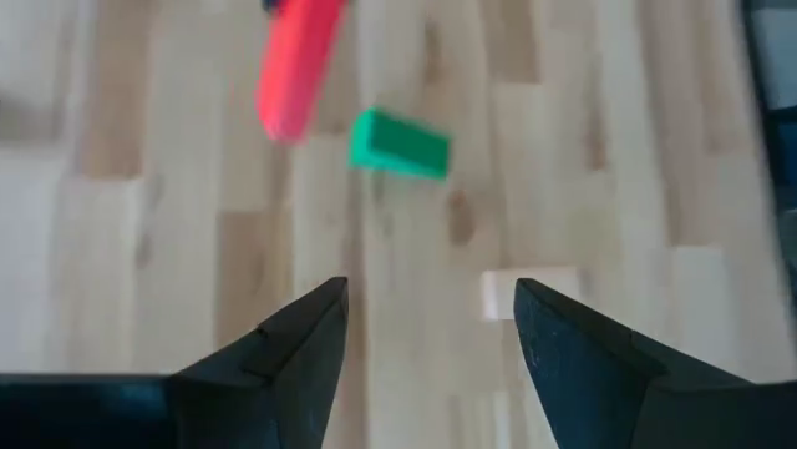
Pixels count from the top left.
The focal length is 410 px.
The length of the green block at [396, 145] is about 6cm.
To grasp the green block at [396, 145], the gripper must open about 3cm.
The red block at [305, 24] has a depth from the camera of 14cm.
